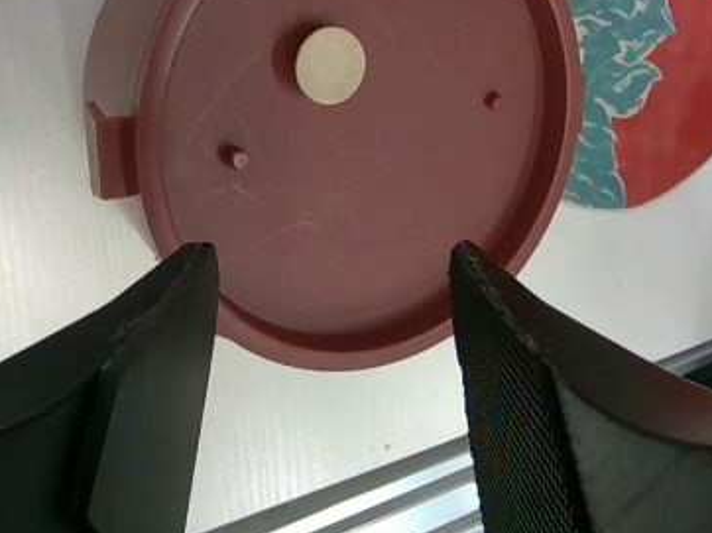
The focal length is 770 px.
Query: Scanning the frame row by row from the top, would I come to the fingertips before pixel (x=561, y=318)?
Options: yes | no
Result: yes
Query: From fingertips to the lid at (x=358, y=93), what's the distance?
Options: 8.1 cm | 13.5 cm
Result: 8.1 cm
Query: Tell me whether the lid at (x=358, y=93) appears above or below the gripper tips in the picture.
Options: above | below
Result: above
